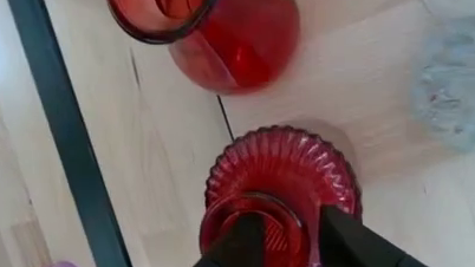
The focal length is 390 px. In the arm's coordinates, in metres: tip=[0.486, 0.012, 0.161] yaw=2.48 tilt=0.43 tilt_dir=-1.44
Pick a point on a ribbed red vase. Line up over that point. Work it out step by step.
Ribbed red vase: pixel (278, 176)
Spot straight below the gripper: (285, 227)
Error right in the image ≈ -0.007 m
Error up in the image ≈ 0.012 m
Image right, in the arm's axes = (cos(yaw), sin(yaw)) = (cos(2.48), sin(2.48)) = (-0.789, 0.614)
Image up, in the arm's axes = (-sin(yaw), cos(yaw)) = (-0.614, -0.789)
Move = error right × image right + error up × image up = -0.007 × (-0.789, 0.614) + 0.012 × (-0.614, -0.789) = (-0.002, -0.014) m
New position = tip + move = (0.486, 0.012) + (-0.002, -0.014) = (0.484, -0.002) m
Length of the move = √((-0.002)² + (-0.014)²) = 0.014 m
Already lined up (within 0.02 m)? 0.014 < 0.02, so yes
